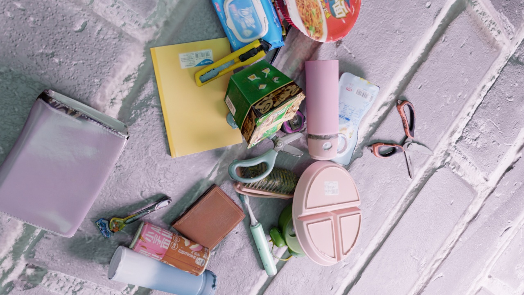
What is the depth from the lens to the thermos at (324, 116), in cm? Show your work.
Opposite edges: (322, 60), (322, 160)
Physical span across the line of sight ≈ 20.4 cm
Apparent span = 160 - 60 = 100 px
Focal length ≈ 380 px
Depth = focal length · physical span / apparent span = 380 · 20.4 / 100 = 77.5 cm
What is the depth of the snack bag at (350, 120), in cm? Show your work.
Opposite edges: (363, 78), (330, 160)
Physical span across the line of sight ≈ 19.2 cm
Apparent span = √((363 - 330)² + (160 - 78)²) = 88 px
Depth = focal length · physical span / apparent span = 380 · 19.2 / 88 = 82.9 cm
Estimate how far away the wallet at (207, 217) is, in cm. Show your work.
Opposite edges: (188, 238), (230, 197)
Physical span across the line of sight ≈ 12.1 cm
Apparent span = √((230 - 188)² + (238 - 197)²) = 59 px
Depth = focal length · physical span / apparent span = 380 · 12.1 / 59 = 77.9 cm
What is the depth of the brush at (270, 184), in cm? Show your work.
Opposite edges: (237, 171), (297, 182)
Physical span across the line of sight ≈ 12.9 cm
Apparent span = √((297 - 237)² + (182 - 171)²) = 61 px
Depth = focal length · physical span / apparent span = 380 · 12.9 / 61 = 80.4 cm
